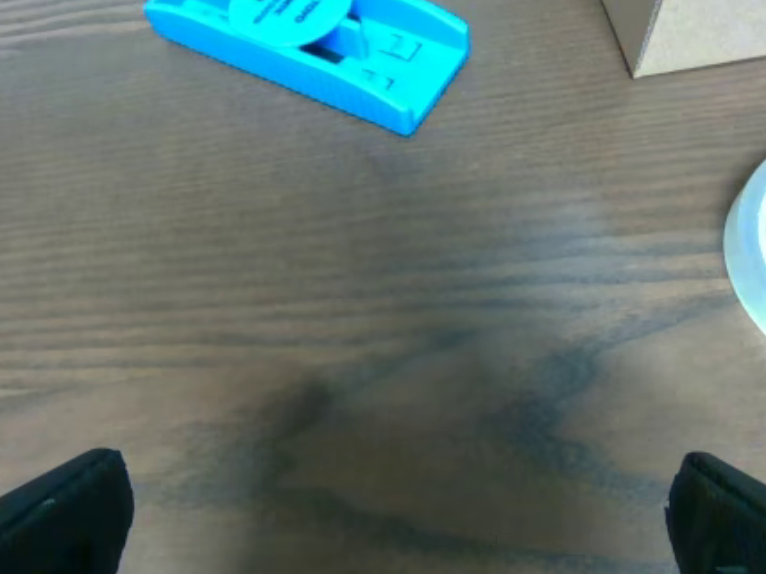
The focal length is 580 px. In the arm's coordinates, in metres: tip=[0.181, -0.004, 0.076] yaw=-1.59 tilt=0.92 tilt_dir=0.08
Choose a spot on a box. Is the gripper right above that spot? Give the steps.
Box: pixel (706, 9)
Going straight down, the gripper lands at: (426, 520)
Offset right in the picture ≈ 0.107 m
Offset up in the picture ≈ 0.172 m
Picture right, in the arm's axes = (cos(yaw), sin(yaw)) = (cos(-1.59), sin(-1.59)) = (-0.019, -1.000)
Picture up, in the arm's axes = (-sin(yaw), cos(yaw)) = (1.000, -0.019)
Move = offset right · picture right + offset up · picture up = 0.107 · (-0.019, -1.000) + 0.172 · (1.000, -0.019) = (0.170, -0.110) m
New position = tip + move = (0.181, -0.004) + (0.170, -0.110) = (0.351, -0.114) m
Length of the move = √(0.170² + (-0.110)²) = 0.202 m
Lined up (within 0.02 m)? 0.202 ≥ 0.02, so no
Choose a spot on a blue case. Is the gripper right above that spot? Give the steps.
Blue case: pixel (292, 18)
Going straight down, the gripper lands at: (426, 520)
Offset right in the picture ≈ -0.051 m
Offset up in the picture ≈ 0.186 m
Picture right, in the arm's axes = (cos(yaw), sin(yaw)) = (cos(-1.59), sin(-1.59)) = (-0.019, -1.000)
Picture up, in the arm's axes = (-sin(yaw), cos(yaw)) = (1.000, -0.019)
Move = offset right · picture right + offset up · picture up = -0.051 · (-0.019, -1.000) + 0.186 · (1.000, -0.019) = (0.187, 0.047) m
New position = tip + move = (0.181, -0.004) + (0.187, 0.047) = (0.368, 0.043) m
Length of the move = √(0.187² + 0.047²) = 0.193 m
Lined up (within 0.02 m)? 0.193 ≥ 0.02, so no
